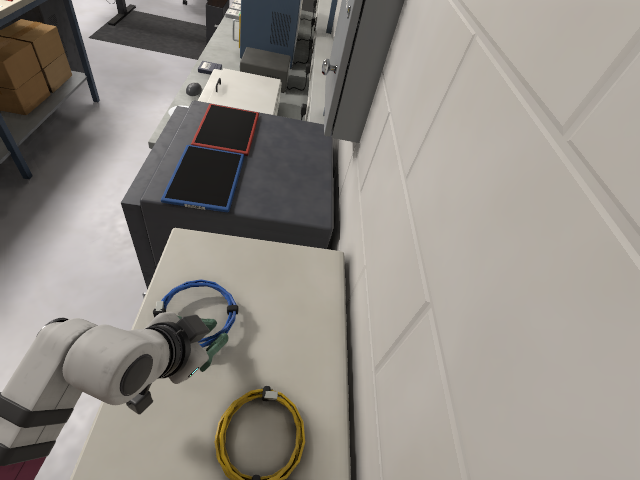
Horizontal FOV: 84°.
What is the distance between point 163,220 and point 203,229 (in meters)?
0.10

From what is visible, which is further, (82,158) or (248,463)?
(82,158)

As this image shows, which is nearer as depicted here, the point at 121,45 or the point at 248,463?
the point at 248,463

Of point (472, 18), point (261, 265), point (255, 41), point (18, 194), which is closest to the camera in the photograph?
point (472, 18)

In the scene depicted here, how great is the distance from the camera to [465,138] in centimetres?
35.4

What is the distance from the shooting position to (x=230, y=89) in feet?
5.10

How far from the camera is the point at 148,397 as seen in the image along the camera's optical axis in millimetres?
472

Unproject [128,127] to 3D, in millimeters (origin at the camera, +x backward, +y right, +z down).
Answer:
(-2884, -1544, -907)

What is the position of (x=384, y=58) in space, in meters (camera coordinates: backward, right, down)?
(-0.729, 0.131, -0.370)

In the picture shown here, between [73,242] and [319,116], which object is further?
[73,242]

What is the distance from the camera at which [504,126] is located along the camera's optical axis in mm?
293

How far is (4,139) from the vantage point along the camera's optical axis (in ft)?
6.93

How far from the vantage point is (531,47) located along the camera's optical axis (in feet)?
0.89

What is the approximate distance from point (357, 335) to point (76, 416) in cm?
154.8

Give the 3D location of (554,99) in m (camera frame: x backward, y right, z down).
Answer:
(-0.240, 0.158, -0.094)

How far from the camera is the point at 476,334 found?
289 millimetres

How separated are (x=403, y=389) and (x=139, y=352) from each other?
0.29 metres

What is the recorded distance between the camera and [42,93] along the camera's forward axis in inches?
99.28

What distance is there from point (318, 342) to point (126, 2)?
5531 mm

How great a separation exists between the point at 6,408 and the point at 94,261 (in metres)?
1.96

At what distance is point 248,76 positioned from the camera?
1.66 meters

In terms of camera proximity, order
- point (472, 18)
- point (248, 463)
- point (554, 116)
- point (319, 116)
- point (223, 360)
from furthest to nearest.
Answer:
1. point (319, 116)
2. point (223, 360)
3. point (248, 463)
4. point (472, 18)
5. point (554, 116)

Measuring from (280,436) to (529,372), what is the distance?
0.43 m
